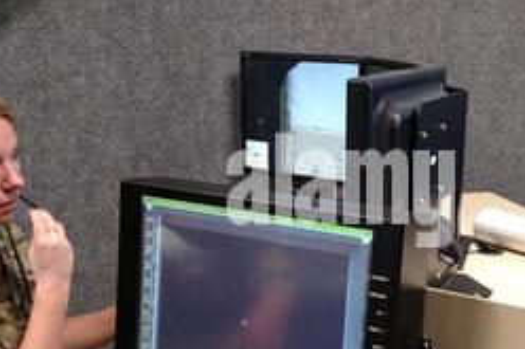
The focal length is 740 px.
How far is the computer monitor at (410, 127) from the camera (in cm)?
88.4
